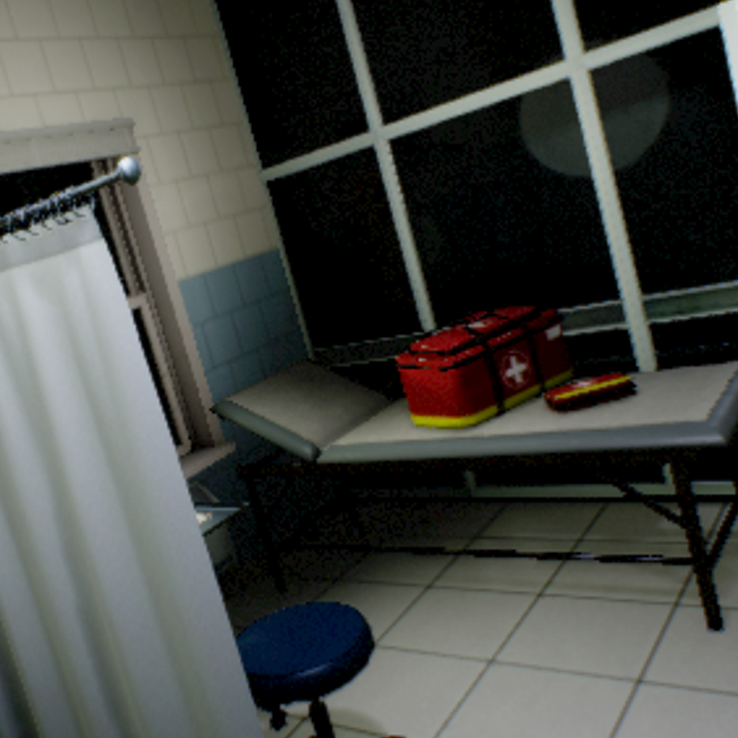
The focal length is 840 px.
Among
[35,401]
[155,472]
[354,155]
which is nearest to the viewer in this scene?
[155,472]

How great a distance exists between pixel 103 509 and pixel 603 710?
1836mm

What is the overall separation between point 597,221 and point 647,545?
4.69 feet

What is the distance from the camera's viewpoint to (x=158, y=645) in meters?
1.81

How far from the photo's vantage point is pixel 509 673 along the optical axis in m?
3.12

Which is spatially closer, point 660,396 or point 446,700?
point 446,700

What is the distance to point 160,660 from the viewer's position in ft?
5.96

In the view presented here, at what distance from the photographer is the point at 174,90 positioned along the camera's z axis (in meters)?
4.29

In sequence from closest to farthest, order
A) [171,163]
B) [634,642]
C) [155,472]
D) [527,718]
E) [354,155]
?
1. [155,472]
2. [527,718]
3. [634,642]
4. [171,163]
5. [354,155]

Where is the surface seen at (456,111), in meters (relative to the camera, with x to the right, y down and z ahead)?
(0.38, -1.24, 4.15)

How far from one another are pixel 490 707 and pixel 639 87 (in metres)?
2.56

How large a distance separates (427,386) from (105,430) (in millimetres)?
2017

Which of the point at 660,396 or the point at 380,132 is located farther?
the point at 380,132

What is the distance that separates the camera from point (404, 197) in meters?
4.45

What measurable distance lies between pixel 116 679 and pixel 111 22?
327 cm

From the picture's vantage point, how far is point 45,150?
136 inches

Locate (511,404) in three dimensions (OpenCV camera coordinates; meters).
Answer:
(0.54, 0.14, 3.61)

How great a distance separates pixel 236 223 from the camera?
15.1 ft

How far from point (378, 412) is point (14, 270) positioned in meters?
2.73

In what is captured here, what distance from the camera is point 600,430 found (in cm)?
316

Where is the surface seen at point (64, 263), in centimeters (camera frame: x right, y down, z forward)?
(-61, -21, 158)

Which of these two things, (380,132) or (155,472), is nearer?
(155,472)

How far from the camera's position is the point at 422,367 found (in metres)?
3.52
